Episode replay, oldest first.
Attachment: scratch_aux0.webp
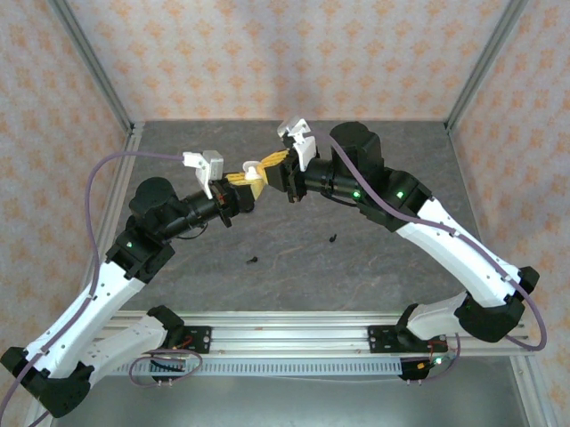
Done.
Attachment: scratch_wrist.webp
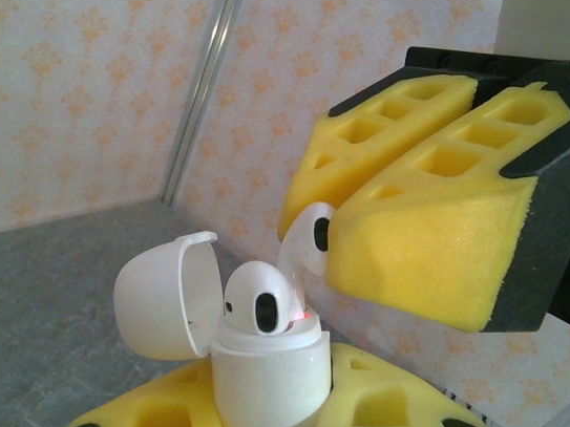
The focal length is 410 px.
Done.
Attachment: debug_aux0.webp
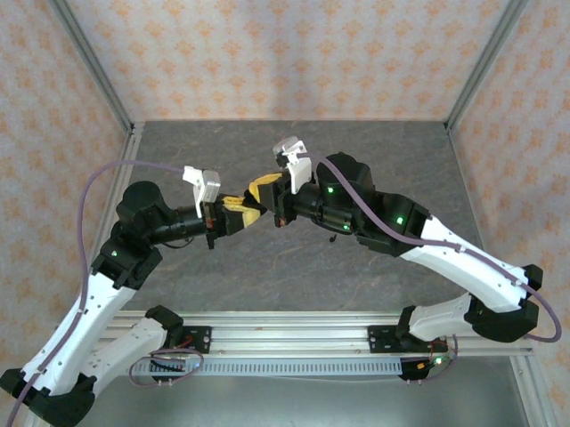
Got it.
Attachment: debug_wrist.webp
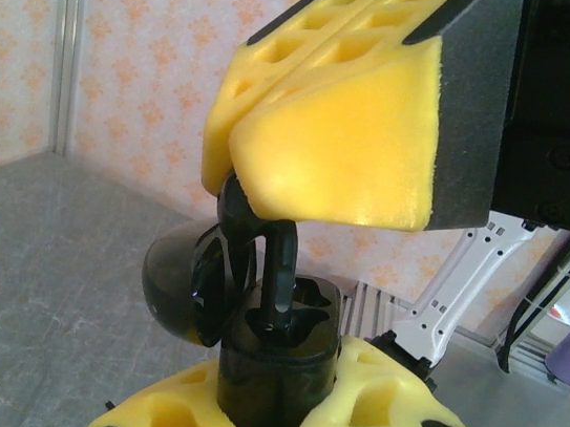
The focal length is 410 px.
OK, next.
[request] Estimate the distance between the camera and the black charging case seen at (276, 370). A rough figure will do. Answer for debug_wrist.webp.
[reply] 6 cm from the camera.
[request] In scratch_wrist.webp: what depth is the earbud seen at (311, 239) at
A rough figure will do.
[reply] It's 8 cm away.
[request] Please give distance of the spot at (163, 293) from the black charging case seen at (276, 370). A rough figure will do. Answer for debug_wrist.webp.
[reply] 2 cm
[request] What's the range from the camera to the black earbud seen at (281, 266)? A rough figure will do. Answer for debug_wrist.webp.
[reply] Its depth is about 7 cm.
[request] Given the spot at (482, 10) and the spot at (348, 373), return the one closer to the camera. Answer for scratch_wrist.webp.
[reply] The spot at (348, 373) is nearer.
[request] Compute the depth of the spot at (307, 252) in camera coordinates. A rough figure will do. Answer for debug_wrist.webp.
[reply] Roughly 87 cm from the viewpoint.
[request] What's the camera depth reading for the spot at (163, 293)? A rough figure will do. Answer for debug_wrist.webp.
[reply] 6 cm, roughly.
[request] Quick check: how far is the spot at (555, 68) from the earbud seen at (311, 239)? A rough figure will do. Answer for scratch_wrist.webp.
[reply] Straight line: 8 cm.
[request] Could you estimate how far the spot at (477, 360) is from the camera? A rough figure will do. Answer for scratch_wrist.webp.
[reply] The spot at (477, 360) sits about 74 cm away.
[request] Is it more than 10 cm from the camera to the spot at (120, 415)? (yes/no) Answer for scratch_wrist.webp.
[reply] No.
